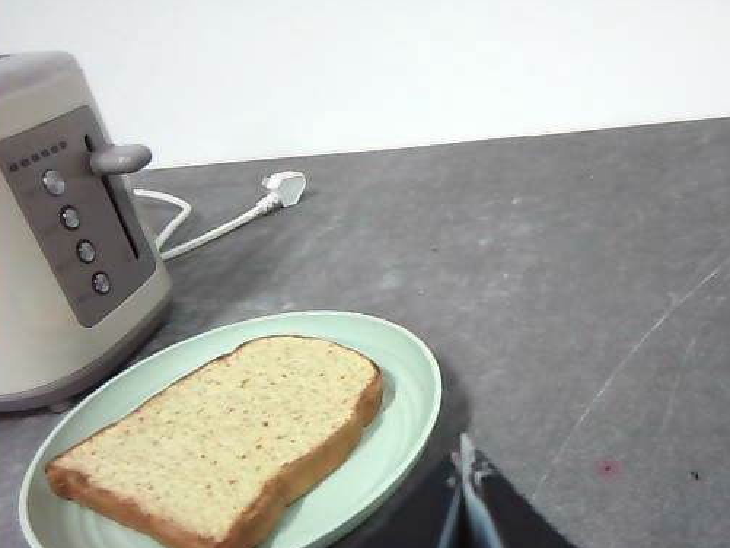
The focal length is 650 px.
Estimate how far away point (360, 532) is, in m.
0.28
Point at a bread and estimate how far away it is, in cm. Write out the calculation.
Location: (201, 467)
Edges: (124, 524), (376, 366)
Apparent size = √((376 - 124)² + (524 - 366)²) = 297 px
True size ≈ 13.5 cm
Distance = focal length × true size / apparent size = 650 × 13.5 / 297 = 29.5 cm
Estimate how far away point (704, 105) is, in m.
0.69
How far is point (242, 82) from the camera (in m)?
0.75
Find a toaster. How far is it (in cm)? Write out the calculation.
Location: (79, 286)
Edges: (78, 67), (78, 392)
Apparent size = 392 - 67 = 325 px
True size ≈ 18.8 cm
Distance = focal length × true size / apparent size = 650 × 18.8 / 325 = 37.6 cm
